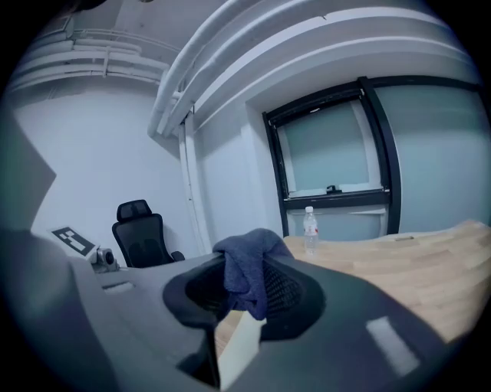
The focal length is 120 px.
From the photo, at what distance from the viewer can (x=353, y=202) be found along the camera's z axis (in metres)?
0.680

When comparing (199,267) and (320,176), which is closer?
(199,267)

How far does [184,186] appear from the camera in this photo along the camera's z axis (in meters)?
1.197

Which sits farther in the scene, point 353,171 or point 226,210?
point 226,210

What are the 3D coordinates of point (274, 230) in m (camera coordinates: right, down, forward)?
(0.236, 0.291, 0.934)

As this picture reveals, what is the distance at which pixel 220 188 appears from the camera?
118.2cm

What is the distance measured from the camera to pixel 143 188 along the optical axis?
42.88 inches

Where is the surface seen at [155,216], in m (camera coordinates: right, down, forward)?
(-0.935, 0.223, 1.008)

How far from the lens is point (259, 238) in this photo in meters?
0.102

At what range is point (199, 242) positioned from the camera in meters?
1.196

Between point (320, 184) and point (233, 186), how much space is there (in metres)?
0.769

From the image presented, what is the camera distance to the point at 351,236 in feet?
2.440

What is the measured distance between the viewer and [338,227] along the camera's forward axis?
80.7cm

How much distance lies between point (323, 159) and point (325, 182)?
19.1cm

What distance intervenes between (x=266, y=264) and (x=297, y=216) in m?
1.076

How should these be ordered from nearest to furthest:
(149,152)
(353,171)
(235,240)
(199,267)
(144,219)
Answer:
(199,267) < (235,240) < (353,171) < (144,219) < (149,152)

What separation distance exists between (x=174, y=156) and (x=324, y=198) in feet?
5.852

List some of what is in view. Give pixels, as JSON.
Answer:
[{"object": "cloth", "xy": [244, 275]}, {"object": "board", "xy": [236, 352]}]
